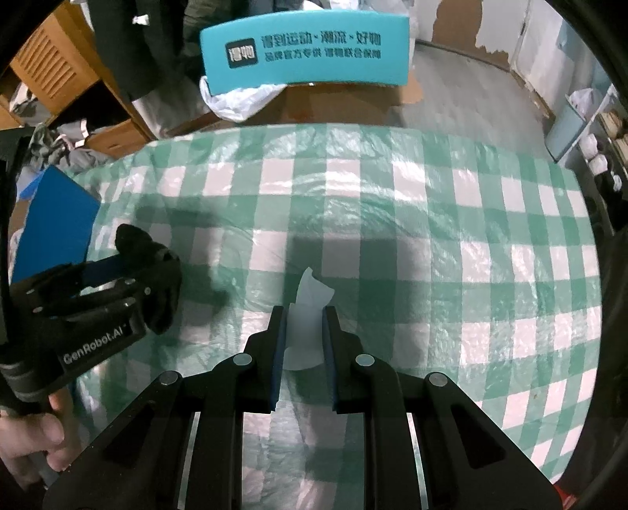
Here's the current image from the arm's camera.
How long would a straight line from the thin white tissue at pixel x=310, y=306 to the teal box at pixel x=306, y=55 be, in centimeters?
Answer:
37.7
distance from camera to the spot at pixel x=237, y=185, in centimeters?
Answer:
21.6
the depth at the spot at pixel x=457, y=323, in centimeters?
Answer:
16.1
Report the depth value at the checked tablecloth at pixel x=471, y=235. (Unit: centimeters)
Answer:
17.5
